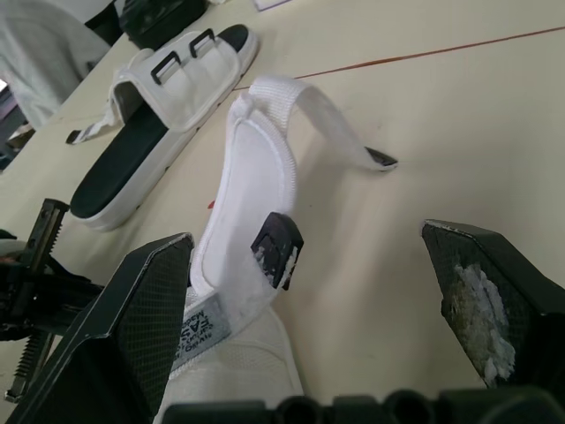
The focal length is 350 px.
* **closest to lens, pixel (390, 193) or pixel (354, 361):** pixel (354, 361)
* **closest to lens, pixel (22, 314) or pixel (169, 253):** pixel (169, 253)
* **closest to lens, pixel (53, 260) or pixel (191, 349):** pixel (191, 349)
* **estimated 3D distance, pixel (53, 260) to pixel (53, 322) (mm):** 52
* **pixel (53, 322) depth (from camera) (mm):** 203
